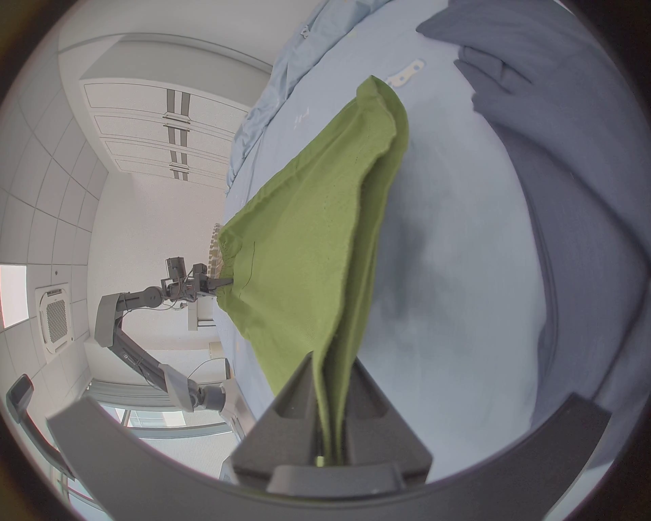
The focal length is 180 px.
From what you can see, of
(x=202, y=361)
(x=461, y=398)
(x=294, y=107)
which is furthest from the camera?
(x=202, y=361)

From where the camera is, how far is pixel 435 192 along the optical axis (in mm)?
99

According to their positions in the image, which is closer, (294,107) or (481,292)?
(481,292)

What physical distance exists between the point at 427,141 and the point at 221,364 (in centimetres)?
416.9

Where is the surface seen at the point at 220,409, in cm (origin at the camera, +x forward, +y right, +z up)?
(39.8, -32.6, -46.6)

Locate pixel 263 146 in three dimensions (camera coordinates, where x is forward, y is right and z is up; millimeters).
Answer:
(496, -200, 375)

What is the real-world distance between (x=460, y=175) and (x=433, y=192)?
0.021 meters

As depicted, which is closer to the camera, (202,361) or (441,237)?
(441,237)

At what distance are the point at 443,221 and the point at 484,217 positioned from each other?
0.97 inches

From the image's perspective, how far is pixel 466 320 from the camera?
0.077m

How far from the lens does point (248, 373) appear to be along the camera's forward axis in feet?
1.202

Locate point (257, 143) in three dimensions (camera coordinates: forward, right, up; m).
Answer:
(0.594, -0.265, 0.469)

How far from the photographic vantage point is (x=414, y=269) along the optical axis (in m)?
0.107

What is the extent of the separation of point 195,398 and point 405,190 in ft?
2.252

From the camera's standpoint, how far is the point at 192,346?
265.9cm

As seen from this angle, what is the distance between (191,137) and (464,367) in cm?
198.1

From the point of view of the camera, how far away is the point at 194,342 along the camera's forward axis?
8.834ft

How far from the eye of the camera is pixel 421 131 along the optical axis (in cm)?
10.6

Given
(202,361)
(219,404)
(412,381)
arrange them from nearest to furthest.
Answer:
(412,381)
(219,404)
(202,361)

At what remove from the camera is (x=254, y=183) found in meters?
0.489

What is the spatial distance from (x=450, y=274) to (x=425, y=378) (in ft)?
0.217

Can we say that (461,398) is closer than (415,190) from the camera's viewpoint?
Yes

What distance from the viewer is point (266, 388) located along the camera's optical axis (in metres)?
0.274
